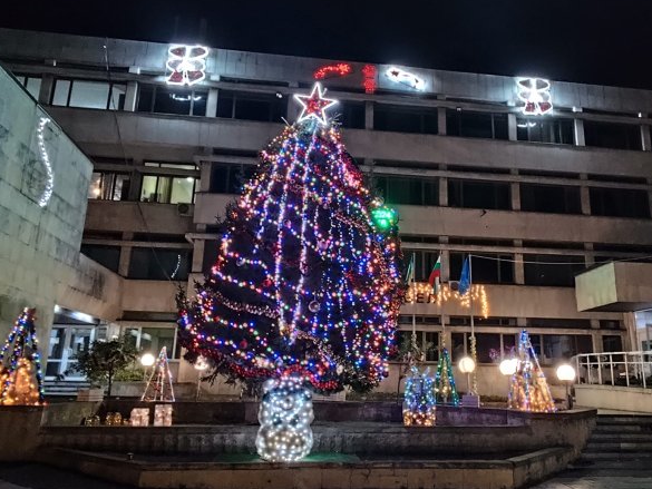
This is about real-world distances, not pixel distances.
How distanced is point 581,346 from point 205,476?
26.2 metres

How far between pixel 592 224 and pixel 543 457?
24353 millimetres

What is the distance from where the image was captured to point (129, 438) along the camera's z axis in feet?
35.6

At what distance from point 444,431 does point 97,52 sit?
30688mm

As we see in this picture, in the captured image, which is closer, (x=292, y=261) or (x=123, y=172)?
(x=292, y=261)

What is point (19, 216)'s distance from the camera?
1674 centimetres

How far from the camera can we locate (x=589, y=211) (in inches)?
1198

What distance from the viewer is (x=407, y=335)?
1128 inches

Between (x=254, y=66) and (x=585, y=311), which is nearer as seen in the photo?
(x=585, y=311)

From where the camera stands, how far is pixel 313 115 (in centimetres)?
1230

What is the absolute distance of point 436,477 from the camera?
851 cm

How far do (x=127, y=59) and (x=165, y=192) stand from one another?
26.6 ft

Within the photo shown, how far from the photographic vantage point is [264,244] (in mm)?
11498

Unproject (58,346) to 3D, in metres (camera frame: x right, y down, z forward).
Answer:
(-14.31, 5.55, 30.11)

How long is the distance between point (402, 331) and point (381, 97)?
14.3 meters

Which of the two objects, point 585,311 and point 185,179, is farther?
point 185,179

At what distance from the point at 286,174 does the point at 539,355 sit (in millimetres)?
22932

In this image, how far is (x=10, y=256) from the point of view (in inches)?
639

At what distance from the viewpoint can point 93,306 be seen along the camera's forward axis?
25.0 meters

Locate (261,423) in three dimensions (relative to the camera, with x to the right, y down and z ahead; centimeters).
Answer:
(-116, 330, 980)

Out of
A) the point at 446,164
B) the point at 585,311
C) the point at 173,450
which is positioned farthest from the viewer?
the point at 446,164

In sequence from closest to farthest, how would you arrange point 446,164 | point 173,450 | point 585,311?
point 173,450
point 585,311
point 446,164

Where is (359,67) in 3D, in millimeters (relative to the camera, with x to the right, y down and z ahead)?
(2132, -10987, 32352)
